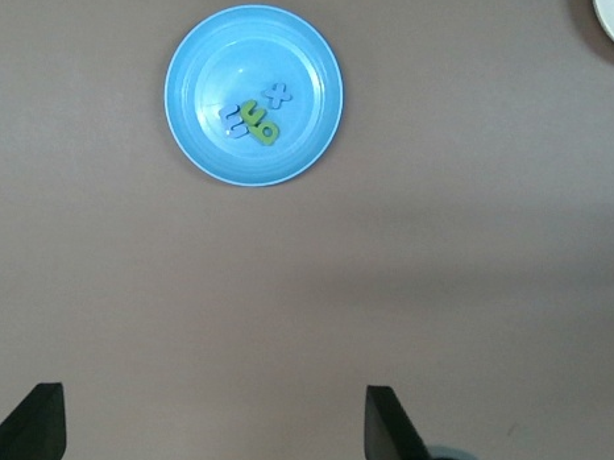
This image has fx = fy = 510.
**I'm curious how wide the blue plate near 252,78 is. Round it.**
Just about 0.20 m.

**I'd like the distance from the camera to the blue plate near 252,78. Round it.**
Roughly 0.59 m.

